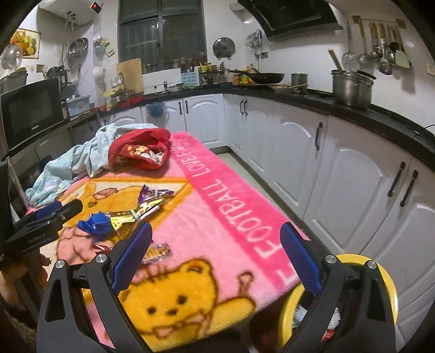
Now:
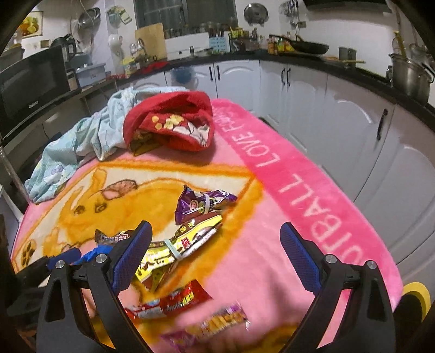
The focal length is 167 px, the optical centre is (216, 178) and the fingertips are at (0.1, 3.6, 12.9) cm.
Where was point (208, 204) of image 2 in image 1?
[156, 195]
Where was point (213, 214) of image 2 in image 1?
[158, 199]
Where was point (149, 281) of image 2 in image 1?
[120, 231]
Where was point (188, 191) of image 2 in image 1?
[145, 187]
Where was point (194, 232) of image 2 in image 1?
[146, 207]
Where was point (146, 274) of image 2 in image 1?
[119, 225]
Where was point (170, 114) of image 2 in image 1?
[139, 145]
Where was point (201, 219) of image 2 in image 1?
[151, 201]
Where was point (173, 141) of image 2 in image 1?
[141, 163]
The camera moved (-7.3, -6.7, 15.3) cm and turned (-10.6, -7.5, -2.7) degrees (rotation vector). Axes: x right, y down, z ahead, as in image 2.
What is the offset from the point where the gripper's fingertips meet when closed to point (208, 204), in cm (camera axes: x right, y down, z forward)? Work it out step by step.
Same point in image 1: (156, 195)
Lens distortion: small
With the camera's turn undone = (156, 195) rotated by (10.6, 7.5, 2.7) degrees = (180, 162)
Disparity in y = 162 - 204 = -42 px
Pixels from centre = 162 - 178 = -16 px
Depth = (focal length * move down - pixels from centre * move ahead) / disparity = (167 * (-6.7) - (-16) * 15.3) / (-42) = (-1118.9 - (-244.8)) / (-42) = -874.1 / (-42) = 20.8 cm
Right of the camera = (x - centre x) * depth / focal length = (208 - 216) * 20.8 / 167 = -1.0 cm
Down from the camera = (y - centre y) * depth / focal length = (204 - 178) * 20.8 / 167 = 3.2 cm
From the fingertips = (right, down, depth) - fingertips = (-1.0, 3.2, 20.8) - (0.1, 3.6, 12.9) = (-1.1, -0.4, 7.9) cm
Between the fingers? no
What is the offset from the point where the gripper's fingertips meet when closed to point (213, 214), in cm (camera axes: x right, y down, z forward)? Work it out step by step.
Same point in image 1: (158, 199)
Lens distortion: small
With the camera's turn undone = (158, 199) rotated by (10.6, 7.5, 2.7) degrees = (182, 166)
Disparity in y = 166 - 214 = -48 px
Pixels from centre = 166 - 178 = -12 px
Depth = (focal length * move down - pixels from centre * move ahead) / disparity = (167 * (-6.7) - (-12) * 15.3) / (-48) = (-1118.9 - (-183.6)) / (-48) = -935.3 / (-48) = 19.5 cm
Right of the camera = (x - centre x) * depth / focal length = (213 - 216) * 19.5 / 167 = -0.4 cm
Down from the camera = (y - centre y) * depth / focal length = (214 - 178) * 19.5 / 167 = 4.2 cm
From the fingertips = (right, down, depth) - fingertips = (-0.4, 4.2, 19.5) - (0.1, 3.6, 12.9) = (-0.5, 0.6, 6.6) cm
Between the fingers? no
